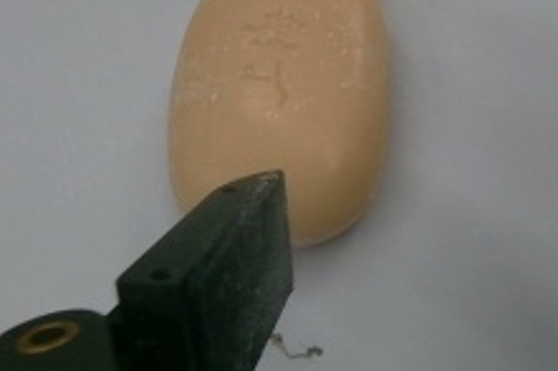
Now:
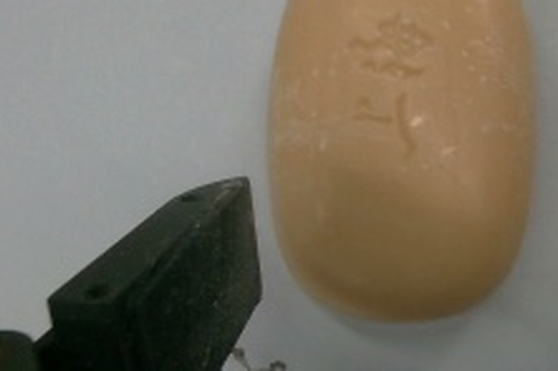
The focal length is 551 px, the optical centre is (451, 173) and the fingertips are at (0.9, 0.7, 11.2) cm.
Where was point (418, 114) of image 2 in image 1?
[292, 73]
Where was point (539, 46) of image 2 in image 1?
[402, 53]
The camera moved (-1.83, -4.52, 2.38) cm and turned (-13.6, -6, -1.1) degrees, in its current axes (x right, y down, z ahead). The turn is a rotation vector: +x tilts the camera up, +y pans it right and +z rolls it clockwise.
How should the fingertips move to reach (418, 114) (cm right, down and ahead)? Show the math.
In image 1: (292, 73)
Lens distortion: small
With the camera's turn undone = (292, 73) rotated by (13.6, 6, 1.1) degrees = (347, -69)
Disparity in y = -69 − 114 = -183 px
Pixels from centre = -69 − 173 = -242 px
Depth = (focal length × move down − pixels from centre × move ahead) ÷ disparity = (551 × (-4.52) − (-242) × 2.38) ÷ (-183) = (-2490.52 − (-575.96)) ÷ (-183) = -1914.56 ÷ (-183) = 10.5 cm
Right of the camera = (x − centre x) × depth ÷ focal length = (418 − 451) × 10.5 ÷ 551 = -0.6 cm
Down from the camera = (y − centre y) × depth ÷ focal length = (114 − 173) × 10.5 ÷ 551 = -1.1 cm
From the fingertips = (right, down, depth) − fingertips = (-0.6, -1.1, 10.5) − (0.9, 0.7, 11.2) = (-1.5, -1.8, -0.7) cm
Between the fingers? no
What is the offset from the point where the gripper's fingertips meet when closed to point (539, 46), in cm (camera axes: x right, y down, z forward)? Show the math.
In image 1: (402, 53)
Lens distortion: small
With the camera's turn undone = (402, 53) rotated by (13.6, 6, 1.1) degrees = (462, -94)
Disparity in y = -94 − 46 = -140 px
Pixels from centre = -94 − 173 = -267 px
Depth = (focal length × move down − pixels from centre × move ahead) ÷ disparity = (551 × (-4.52) − (-267) × 2.38) ÷ (-140) = (-2490.52 − (-635.46)) ÷ (-140) = -1855.06 ÷ (-140) = 13.3 cm
Right of the camera = (x − centre x) × depth ÷ focal length = (539 − 451) × 13.3 ÷ 551 = 2.1 cm
Down from the camera = (y − centre y) × depth ÷ focal length = (46 − 173) × 13.3 ÷ 551 = -3.1 cm
From the fingertips = (right, down, depth) − fingertips = (2.1, -3.1, 13.3) − (0.9, 0.7, 11.2) = (1.2, -3.8, 2.1) cm
Between the fingers? no
